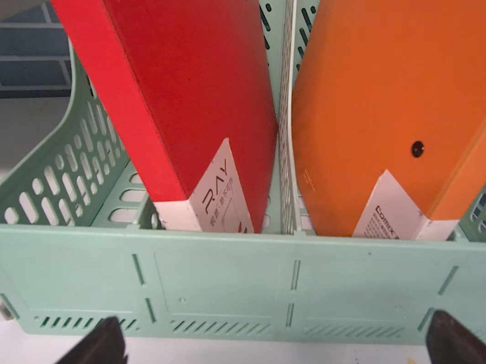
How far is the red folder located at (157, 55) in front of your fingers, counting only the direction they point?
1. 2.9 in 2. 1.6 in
1
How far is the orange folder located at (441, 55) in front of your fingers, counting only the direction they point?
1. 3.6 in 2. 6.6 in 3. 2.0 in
1
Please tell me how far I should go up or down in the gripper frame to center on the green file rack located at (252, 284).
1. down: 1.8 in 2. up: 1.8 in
1
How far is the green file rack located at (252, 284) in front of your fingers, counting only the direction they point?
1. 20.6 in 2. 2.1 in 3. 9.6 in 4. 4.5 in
2
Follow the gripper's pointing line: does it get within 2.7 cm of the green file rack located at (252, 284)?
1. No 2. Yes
1
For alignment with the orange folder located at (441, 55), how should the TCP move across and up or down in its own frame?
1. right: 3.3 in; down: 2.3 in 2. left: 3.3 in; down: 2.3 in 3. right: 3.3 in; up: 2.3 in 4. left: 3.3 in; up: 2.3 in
3
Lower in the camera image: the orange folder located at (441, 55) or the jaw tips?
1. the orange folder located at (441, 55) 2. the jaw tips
2
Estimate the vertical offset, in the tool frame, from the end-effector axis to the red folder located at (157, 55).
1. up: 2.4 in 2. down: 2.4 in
1
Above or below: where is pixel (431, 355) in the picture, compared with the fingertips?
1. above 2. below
2
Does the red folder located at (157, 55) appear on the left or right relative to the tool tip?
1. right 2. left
2
